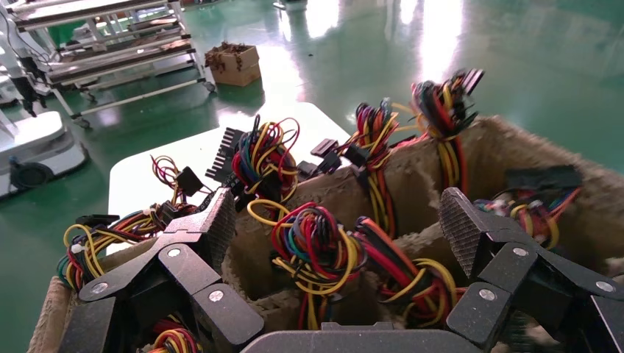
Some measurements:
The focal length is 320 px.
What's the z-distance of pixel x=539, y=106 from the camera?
Close to 201.2 centimetres.
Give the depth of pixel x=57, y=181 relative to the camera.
Estimated at 195.6 centimetres.
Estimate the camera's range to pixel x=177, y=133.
The depth is 224.7 centimetres.
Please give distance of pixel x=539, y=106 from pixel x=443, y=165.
About 217.9 centimetres apart.
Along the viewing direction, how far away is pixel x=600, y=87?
The depth is 211.5 centimetres.
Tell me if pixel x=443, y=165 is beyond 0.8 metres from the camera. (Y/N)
N
